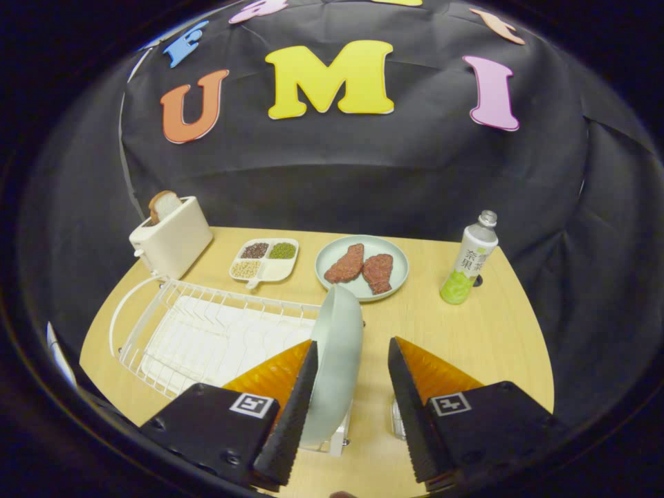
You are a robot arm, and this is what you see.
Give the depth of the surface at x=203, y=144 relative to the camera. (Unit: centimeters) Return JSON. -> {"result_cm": 58.8}
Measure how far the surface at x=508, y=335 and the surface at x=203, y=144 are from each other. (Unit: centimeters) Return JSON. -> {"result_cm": 105.0}
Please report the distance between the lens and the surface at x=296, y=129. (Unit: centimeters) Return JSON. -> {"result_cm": 53.3}
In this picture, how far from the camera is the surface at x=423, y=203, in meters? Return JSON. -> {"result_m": 0.611}
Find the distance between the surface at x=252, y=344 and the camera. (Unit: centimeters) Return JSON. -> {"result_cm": 33.3}
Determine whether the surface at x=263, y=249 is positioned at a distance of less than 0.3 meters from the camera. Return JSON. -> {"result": false}
